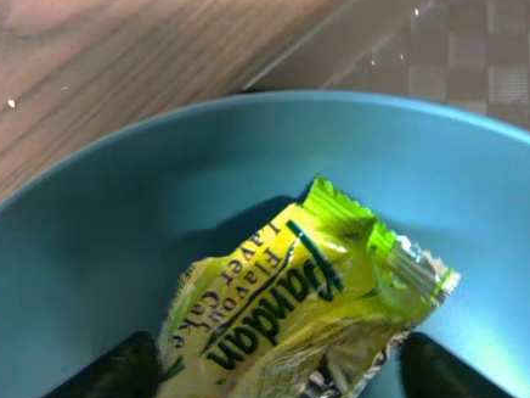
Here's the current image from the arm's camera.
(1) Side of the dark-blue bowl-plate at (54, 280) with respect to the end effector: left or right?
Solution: left
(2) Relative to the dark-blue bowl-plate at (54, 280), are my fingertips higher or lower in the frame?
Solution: lower
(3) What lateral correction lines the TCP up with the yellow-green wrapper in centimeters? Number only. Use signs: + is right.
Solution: +0.5
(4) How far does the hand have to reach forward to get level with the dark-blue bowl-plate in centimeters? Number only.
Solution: 1.5
